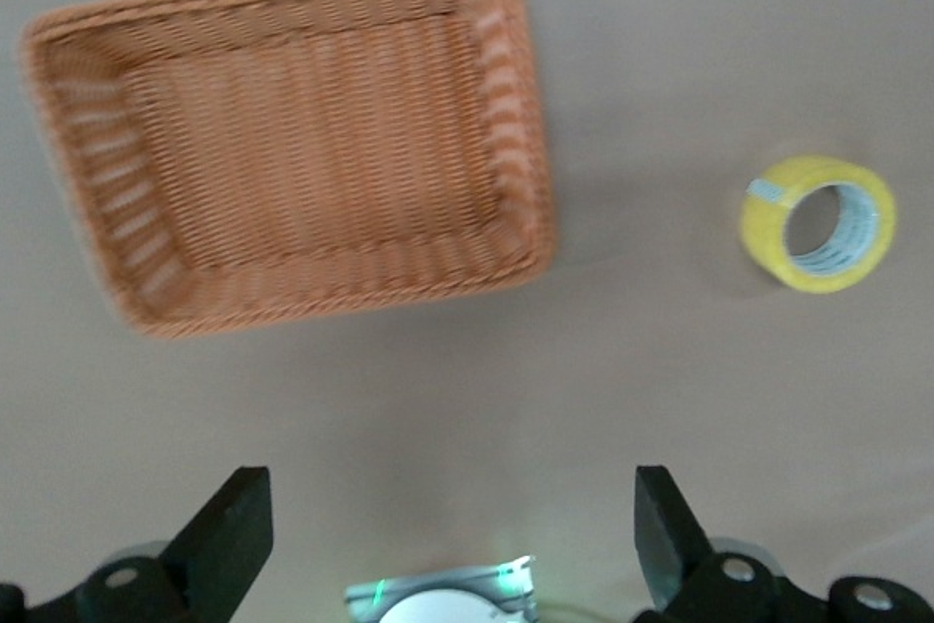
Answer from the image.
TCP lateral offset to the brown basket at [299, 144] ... left 14.6 centimeters
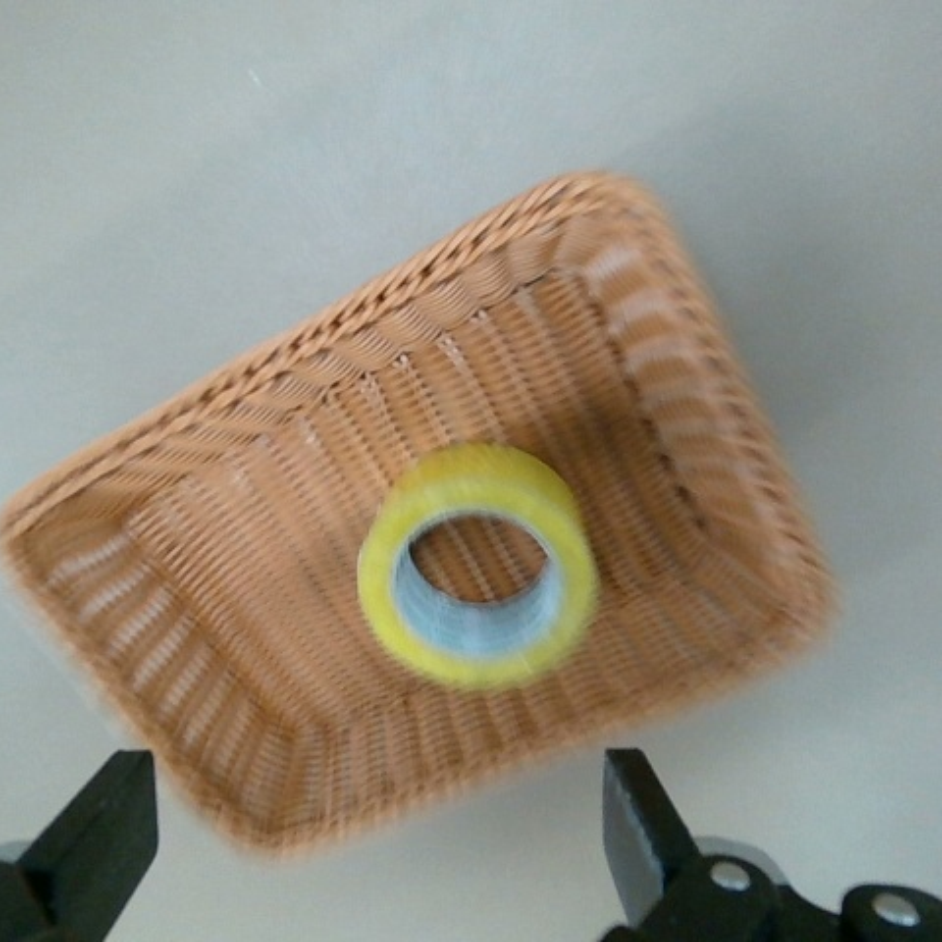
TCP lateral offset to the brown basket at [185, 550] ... left 12.4 centimeters
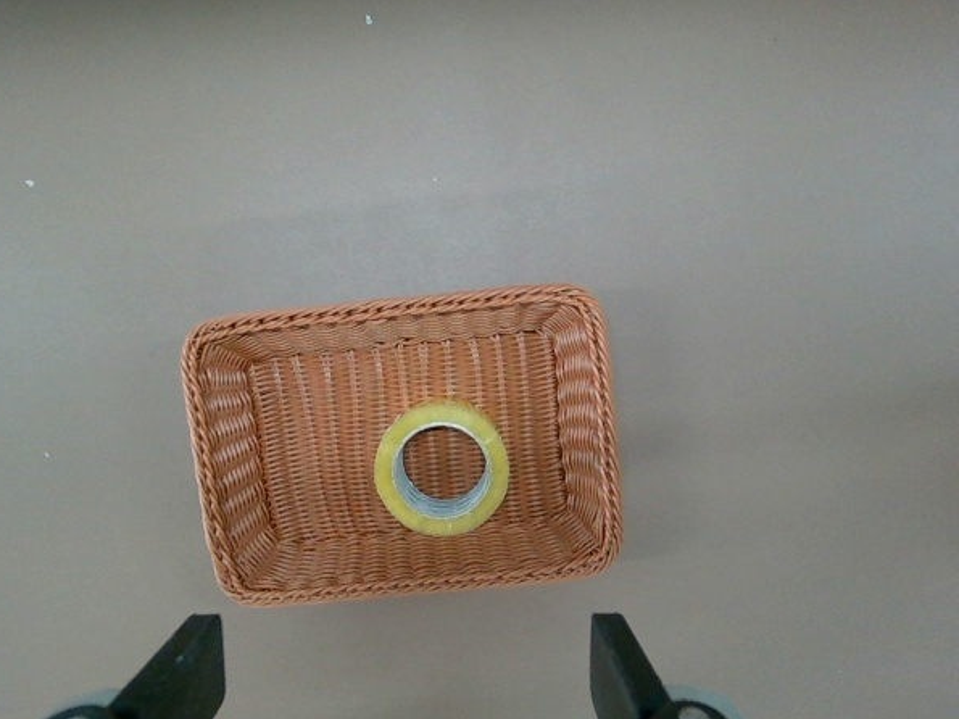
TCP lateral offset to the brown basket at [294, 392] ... left 12.9 centimeters
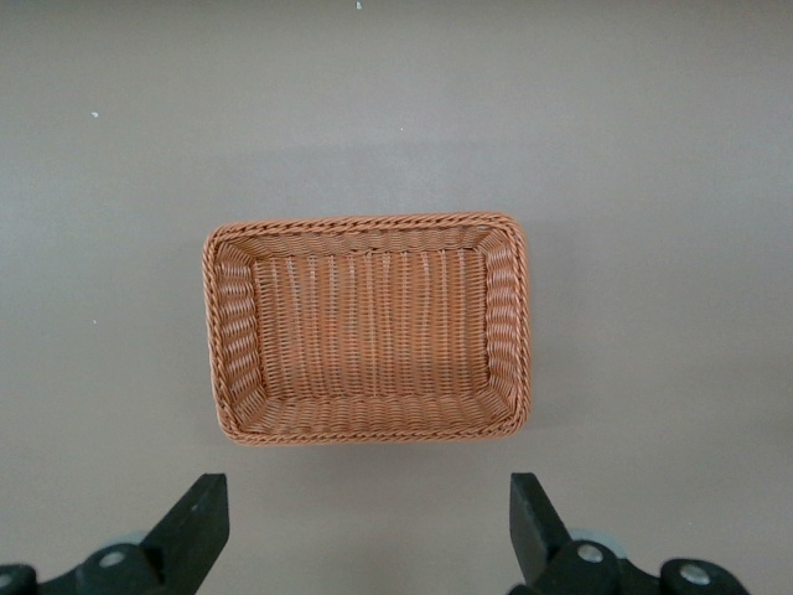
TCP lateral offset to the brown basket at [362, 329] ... left 3.5 centimeters
